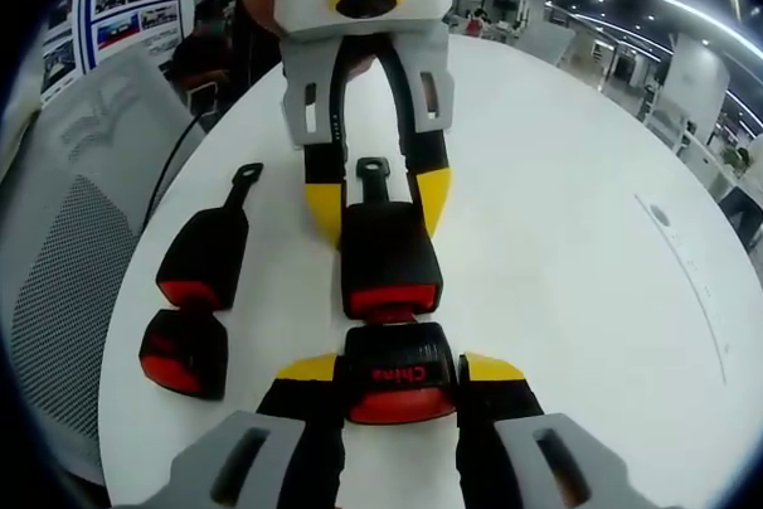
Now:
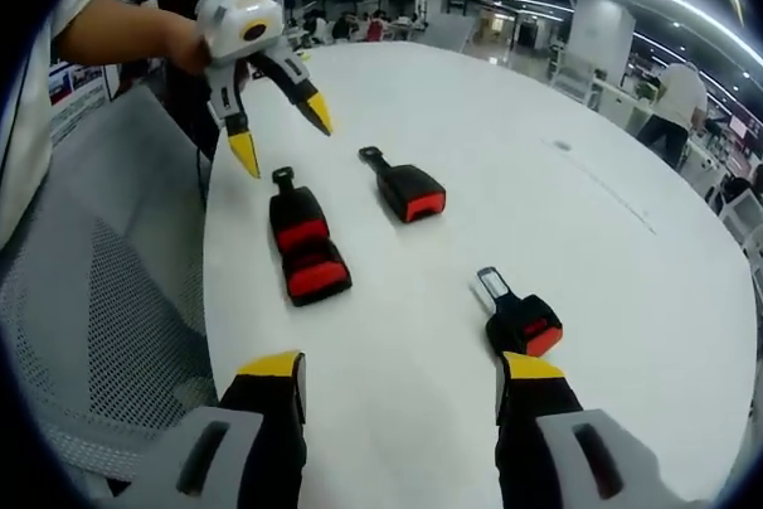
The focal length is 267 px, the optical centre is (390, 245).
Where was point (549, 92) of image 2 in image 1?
[651, 138]
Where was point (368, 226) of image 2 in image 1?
[307, 305]
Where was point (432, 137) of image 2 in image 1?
[495, 161]
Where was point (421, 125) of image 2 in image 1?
[485, 137]
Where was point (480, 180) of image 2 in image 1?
[546, 259]
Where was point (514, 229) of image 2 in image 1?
[563, 380]
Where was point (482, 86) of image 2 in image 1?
[581, 108]
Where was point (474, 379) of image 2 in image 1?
out of view
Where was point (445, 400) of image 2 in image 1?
out of view
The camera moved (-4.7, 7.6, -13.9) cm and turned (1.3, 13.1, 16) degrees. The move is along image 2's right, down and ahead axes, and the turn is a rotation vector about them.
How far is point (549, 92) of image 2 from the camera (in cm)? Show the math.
Match in image 1: (651, 138)
Lens distortion: too large to triangulate
Estimated depth ~ 79.9 cm
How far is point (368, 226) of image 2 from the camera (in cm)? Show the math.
Match in image 1: (307, 305)
Lens distortion: small
Without the rotation = (307, 305) rotated by (-1.3, -13.1, -16) degrees = (257, 349)
Parallax in y = 349 - 226 = 123 px
Pixels from centre = 349 - 245 = 104 px
Depth = (focal length * move down - pixels from centre * move ahead) / parallax = (267 * 7.6 - 104 * (-13.9)) / 123 = (2029.2 - (-1445.6)) / 123 = 3474.8 / 123 = 28.3 cm
